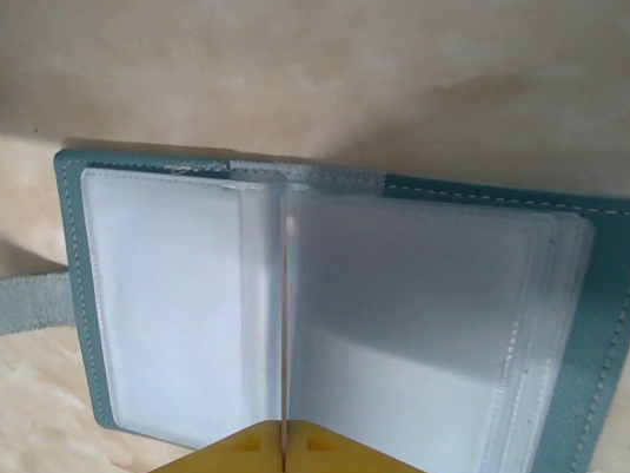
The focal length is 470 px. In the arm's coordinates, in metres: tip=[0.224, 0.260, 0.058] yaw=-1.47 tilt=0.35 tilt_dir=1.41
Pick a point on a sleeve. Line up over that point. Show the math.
Sleeve: at (413, 300)
Spot straight below the gripper: (336, 339)
Error right in the picture ≈ 0.020 m
Error up in the picture ≈ 0.015 m
Picture right, in the arm's axes = (cos(yaw), sin(yaw)) = (cos(-1.47), sin(-1.47)) = (0.101, -0.995)
Picture up, in the arm's axes = (-sin(yaw), cos(yaw)) = (0.995, 0.101)
Move = error right * picture right + error up * picture up = 0.020 * (0.101, -0.995) + 0.015 * (0.995, 0.101) = (0.017, -0.018) m
New position = tip + move = (0.224, 0.260) + (0.017, -0.018) = (0.241, 0.242) m
Distance to move = sqrt(0.017^2 + (-0.018)^2) = 0.025 m
Lined up already (within 0.02 m)? 0.025 >= 0.02, so no
